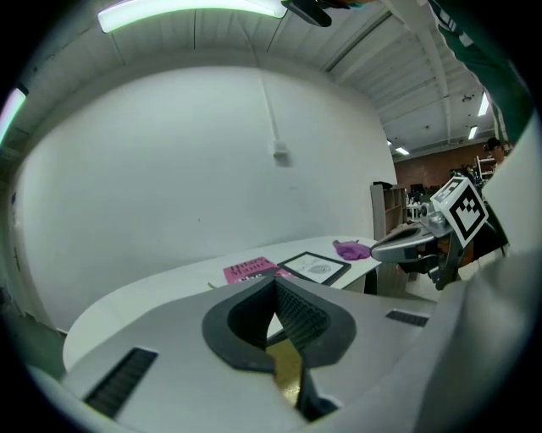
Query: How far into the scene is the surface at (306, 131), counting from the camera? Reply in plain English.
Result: Approximately 91.7 cm.
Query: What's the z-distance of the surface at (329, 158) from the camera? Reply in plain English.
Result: That's 98.3 cm.
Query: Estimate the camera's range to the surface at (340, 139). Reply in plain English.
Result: Estimated at 104.4 cm.
